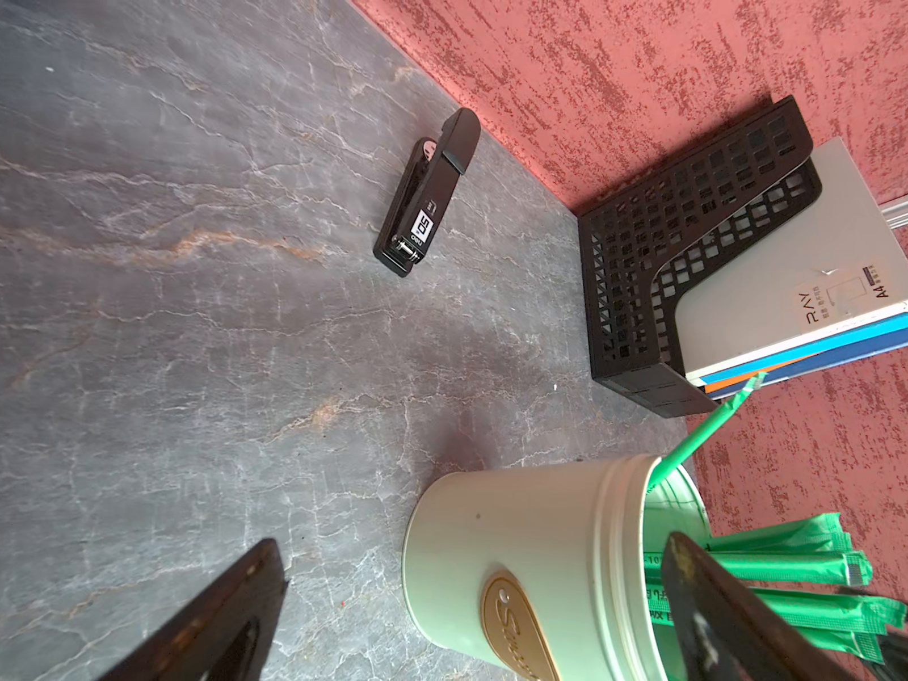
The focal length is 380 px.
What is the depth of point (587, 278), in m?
0.559
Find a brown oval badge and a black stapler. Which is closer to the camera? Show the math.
Brown oval badge: pixel (512, 630), depth ≈ 18.6 cm
Black stapler: pixel (440, 159), depth ≈ 30.7 cm
Comparison: 18.6 < 30.7
Closer to the camera: brown oval badge
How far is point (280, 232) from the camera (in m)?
0.244
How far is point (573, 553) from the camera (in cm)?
17.1
